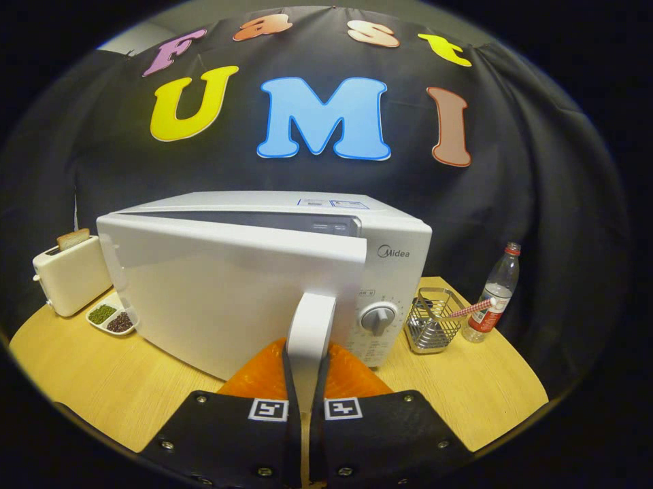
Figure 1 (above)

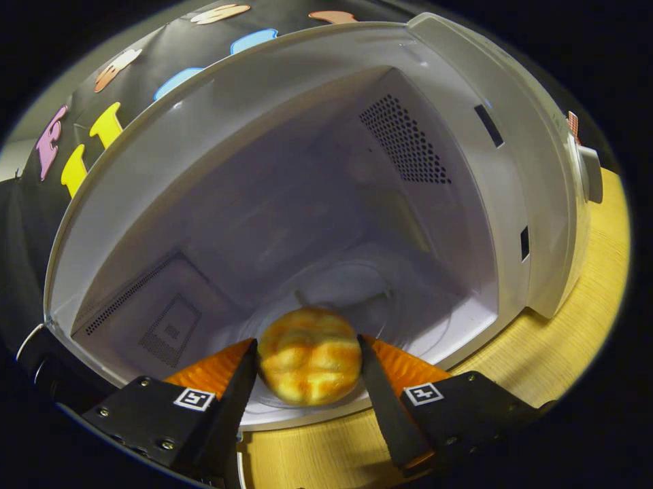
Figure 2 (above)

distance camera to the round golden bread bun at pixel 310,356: 11 centimetres.
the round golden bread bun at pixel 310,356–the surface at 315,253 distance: 19 centimetres.
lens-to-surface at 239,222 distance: 26 centimetres.
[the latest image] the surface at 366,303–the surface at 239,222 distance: 19 centimetres.
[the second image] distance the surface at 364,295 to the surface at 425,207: 11 centimetres.
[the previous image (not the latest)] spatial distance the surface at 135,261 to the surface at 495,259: 85 centimetres.
